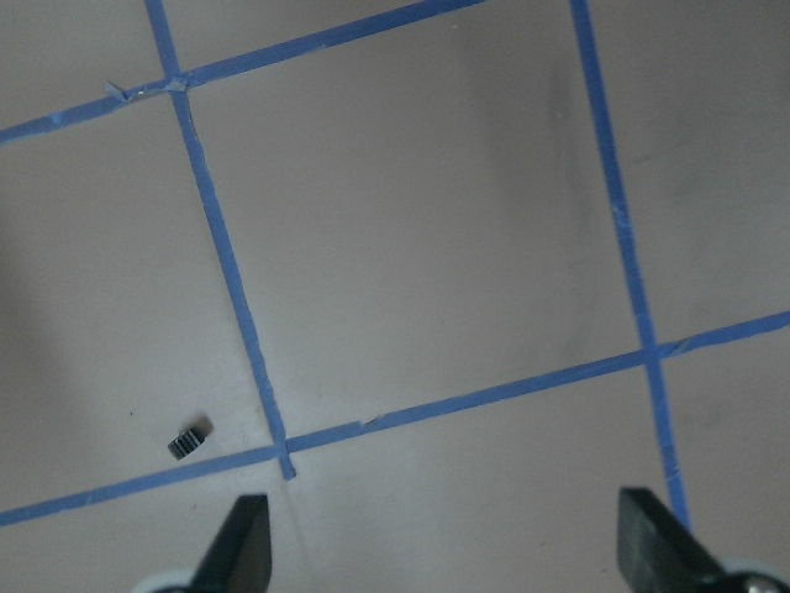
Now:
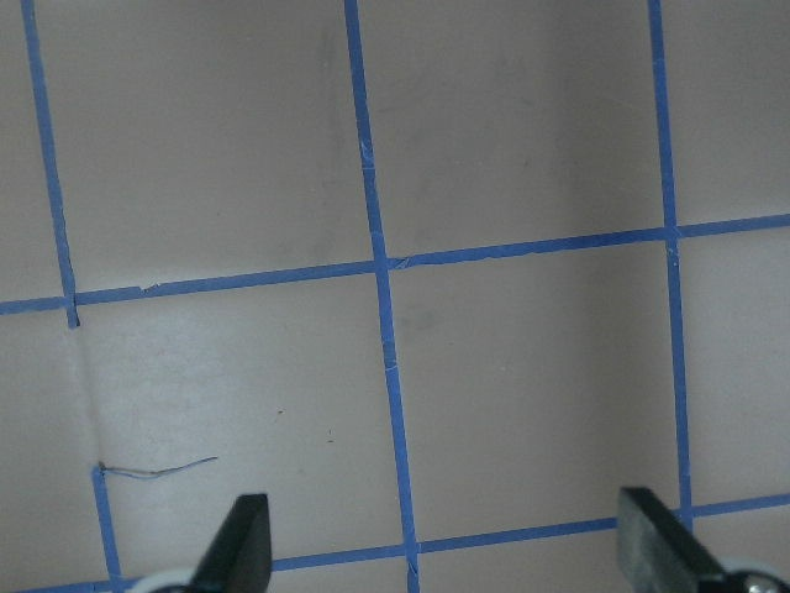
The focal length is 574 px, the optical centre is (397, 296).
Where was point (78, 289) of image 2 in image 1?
[289, 434]
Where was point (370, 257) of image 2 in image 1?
[637, 346]
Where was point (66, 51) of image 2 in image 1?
[232, 152]
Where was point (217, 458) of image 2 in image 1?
out of view
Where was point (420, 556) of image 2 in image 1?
out of view
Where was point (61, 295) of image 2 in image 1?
[271, 444]
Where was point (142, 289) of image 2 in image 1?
[363, 424]
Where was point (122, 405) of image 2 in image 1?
[357, 559]
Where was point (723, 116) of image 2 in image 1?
out of view
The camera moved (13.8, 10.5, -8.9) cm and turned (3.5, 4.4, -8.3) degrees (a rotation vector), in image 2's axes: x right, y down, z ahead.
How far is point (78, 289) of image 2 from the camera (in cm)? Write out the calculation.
Same point in image 1: (289, 434)
Lens distortion: small
Without the rotation = (289, 434) rotated by (-3.5, -4.4, 8.3) degrees = (218, 454)
Disparity in y = 454 − 289 = 165 px
Pixels from centre = 454 − 296 = 158 px
Depth = (focal length × move down − pixels from centre × move ahead) ÷ disparity = (574 × 10.5 − 158 × (-8.9)) ÷ 165 = (6027 − (-1406.2)) ÷ 165 = 7433.2 ÷ 165 = 45.0 cm
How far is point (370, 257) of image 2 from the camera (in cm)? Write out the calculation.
Same point in image 1: (637, 346)
Lens distortion: small
Without the rotation = (637, 346) rotated by (-3.5, -4.4, 8.3) degrees = (577, 410)
Disparity in x = 577 − 370 = 207 px
Pixels from centre = 577 − 397 = 180 px
Depth = (focal length × move right − pixels from centre × move ahead) ÷ disparity = (574 × 13.8 − 180 × (-8.9)) ÷ 207 = (7921.2 − (-1602)) ÷ 207 = 9523.2 ÷ 207 = 46.0 cm
